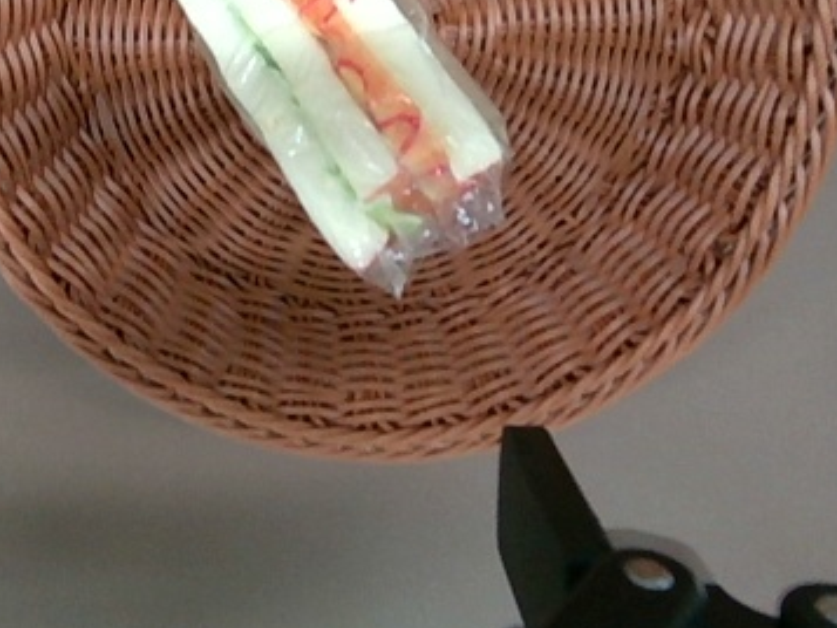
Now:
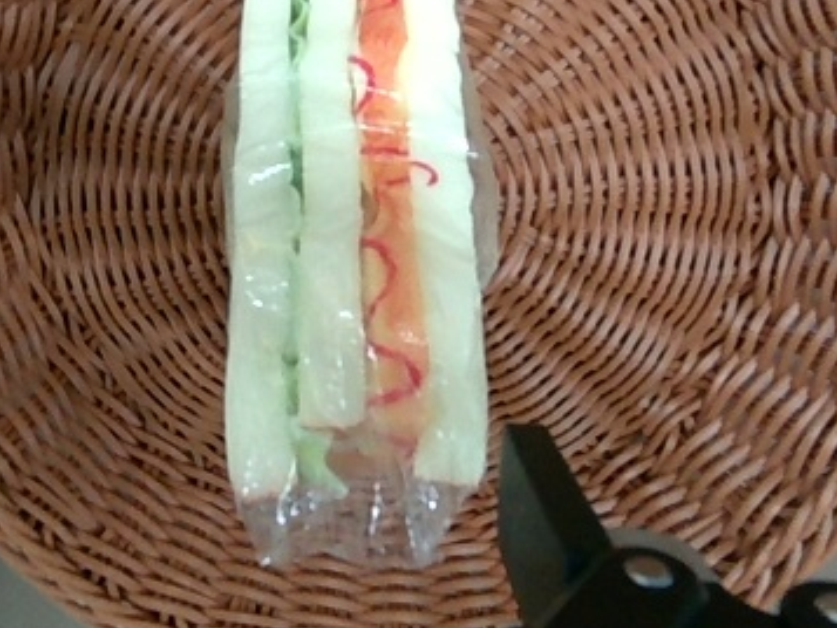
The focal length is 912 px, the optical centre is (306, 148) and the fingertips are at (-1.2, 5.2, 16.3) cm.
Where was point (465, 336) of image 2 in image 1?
[429, 74]
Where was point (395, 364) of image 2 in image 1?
[397, 124]
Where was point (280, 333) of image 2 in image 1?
[318, 158]
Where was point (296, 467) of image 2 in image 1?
[380, 227]
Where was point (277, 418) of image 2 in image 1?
[346, 206]
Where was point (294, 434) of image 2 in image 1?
[364, 209]
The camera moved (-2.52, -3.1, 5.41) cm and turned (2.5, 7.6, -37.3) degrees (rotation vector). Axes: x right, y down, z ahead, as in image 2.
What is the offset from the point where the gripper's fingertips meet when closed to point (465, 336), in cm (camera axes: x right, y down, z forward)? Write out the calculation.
Same point in image 1: (429, 74)
Lens distortion: small
Without the rotation = (429, 74) rotated by (-2.5, -7.6, 37.3) degrees = (322, 163)
Shift in y = 163 − 336 = -173 px
Pixels from centre = 163 − 148 = 15 px
Depth = (focal length × move down − pixels from centre × move ahead) ÷ shift = (912 × (-3.1) − 15 × 5.41) ÷ (-173) = (-2827.2 − 81.15) ÷ (-173) = -2908.35 ÷ (-173) = 16.8 cm
Right of the camera = (x − centre x) × depth ÷ focal length = (465 − 306) × 16.8 ÷ 912 = 2.9 cm
Down from the camera = (y − centre y) × depth ÷ focal length = (336 − 148) × 16.8 ÷ 912 = 3.5 cm
Offset = (right, down, depth) − fingertips = (2.9, 3.5, 16.8) − (-1.2, 5.2, 16.3) = (4.1, -1.7, 0.5) cm
Between the fingers? maybe
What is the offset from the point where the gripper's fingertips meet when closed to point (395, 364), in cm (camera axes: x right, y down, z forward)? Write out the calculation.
Same point in image 1: (397, 124)
Lens distortion: small
Without the rotation = (397, 124) rotated by (-2.5, -7.6, 37.3) degrees = (268, 183)
Shift in y = 183 − 364 = -181 px
Pixels from centre = 183 − 148 = 35 px
Depth = (focal length × move down − pixels from centre × move ahead) ÷ shift = (912 × (-3.1) − 35 × 5.41) ÷ (-181) = (-2827.2 − 189.35) ÷ (-181) = -3016.55 ÷ (-181) = 16.7 cm
Right of the camera = (x − centre x) × depth ÷ focal length = (395 − 306) × 16.7 ÷ 912 = 1.6 cm
Down from the camera = (y − centre y) × depth ÷ focal length = (364 − 148) × 16.7 ÷ 912 = 4.0 cm
Offset = (right, down, depth) − fingertips = (1.6, 4.0, 16.7) − (-1.2, 5.2, 16.3) = (2.8, -1.2, 0.4) cm
Between the fingers? maybe
